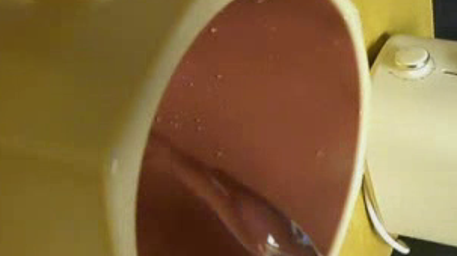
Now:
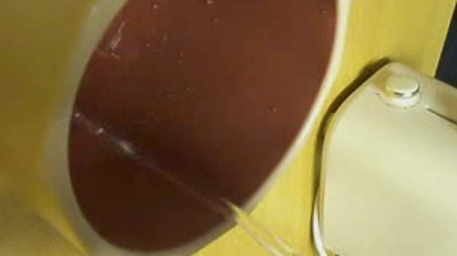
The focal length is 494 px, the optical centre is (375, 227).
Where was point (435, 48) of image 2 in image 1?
[426, 10]
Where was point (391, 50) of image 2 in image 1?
[386, 25]
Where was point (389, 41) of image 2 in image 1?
[381, 17]
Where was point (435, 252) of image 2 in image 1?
out of view
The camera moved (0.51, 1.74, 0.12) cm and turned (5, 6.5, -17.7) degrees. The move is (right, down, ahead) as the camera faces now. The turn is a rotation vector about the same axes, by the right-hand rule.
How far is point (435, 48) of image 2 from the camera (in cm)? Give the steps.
Same point in image 1: (426, 10)
Lens distortion: too large to triangulate
Estimated depth ≈ 55.7 cm
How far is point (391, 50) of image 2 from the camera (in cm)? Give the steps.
Same point in image 1: (386, 25)
Lens distortion: too large to triangulate
Estimated depth ≈ 44.7 cm
